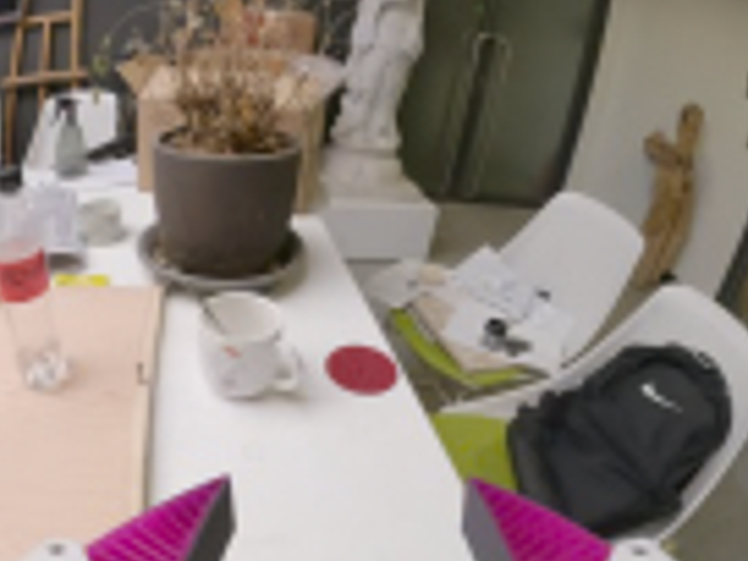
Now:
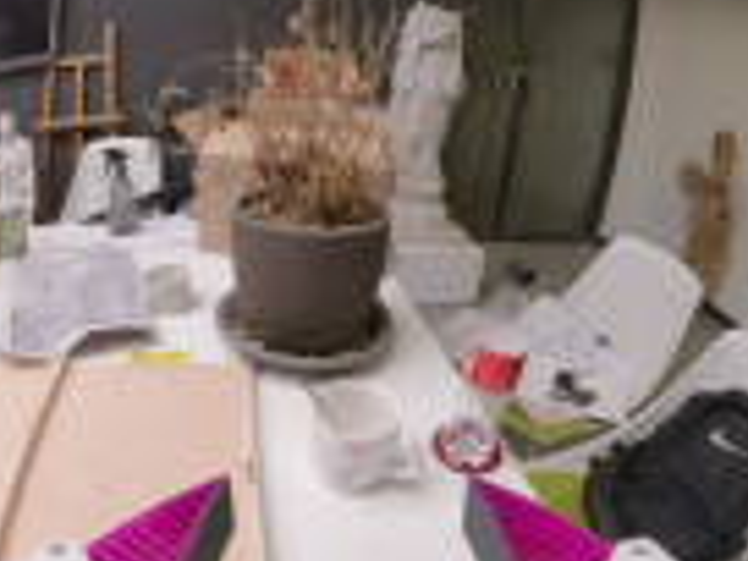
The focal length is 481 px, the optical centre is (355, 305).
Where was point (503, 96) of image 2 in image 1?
[467, 59]
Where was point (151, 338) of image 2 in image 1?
[79, 265]
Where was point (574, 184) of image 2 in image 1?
[537, 149]
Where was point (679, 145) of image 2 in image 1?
[645, 117]
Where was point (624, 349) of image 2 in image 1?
[565, 302]
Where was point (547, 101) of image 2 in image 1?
[512, 67]
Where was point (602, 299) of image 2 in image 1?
[543, 253]
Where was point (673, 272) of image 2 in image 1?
[618, 227]
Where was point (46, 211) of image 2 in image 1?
[8, 162]
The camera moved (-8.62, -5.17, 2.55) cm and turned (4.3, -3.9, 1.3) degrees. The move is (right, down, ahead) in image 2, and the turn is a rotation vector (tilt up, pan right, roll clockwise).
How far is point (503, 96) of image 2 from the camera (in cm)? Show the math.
Match in image 1: (467, 59)
Lens distortion: too large to triangulate
Estimated depth ≈ 303.6 cm
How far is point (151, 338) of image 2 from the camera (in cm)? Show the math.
Match in image 1: (79, 265)
Lens distortion: too large to triangulate
Estimated depth ≈ 68.4 cm
